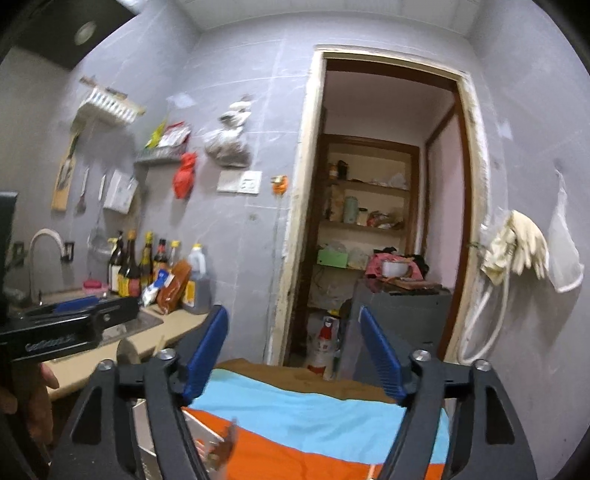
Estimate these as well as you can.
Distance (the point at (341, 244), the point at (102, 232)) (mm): 1849
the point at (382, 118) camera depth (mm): 1866
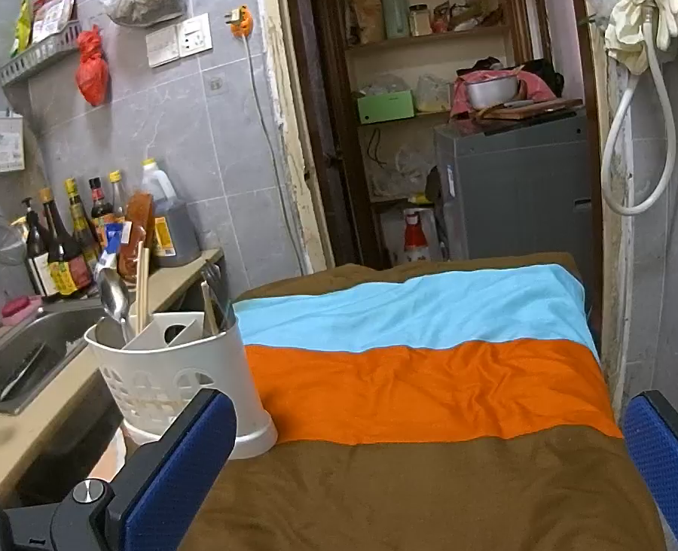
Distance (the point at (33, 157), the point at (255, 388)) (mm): 1076
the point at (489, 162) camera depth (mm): 1269
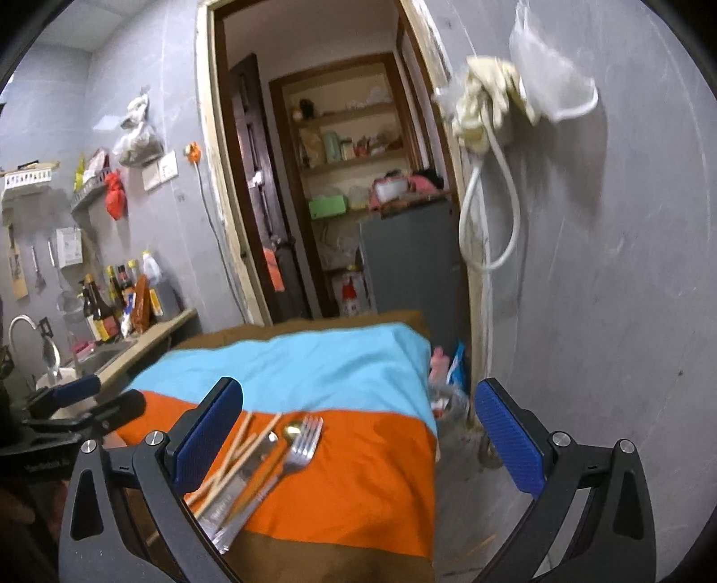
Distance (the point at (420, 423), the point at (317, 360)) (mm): 157
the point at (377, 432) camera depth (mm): 248
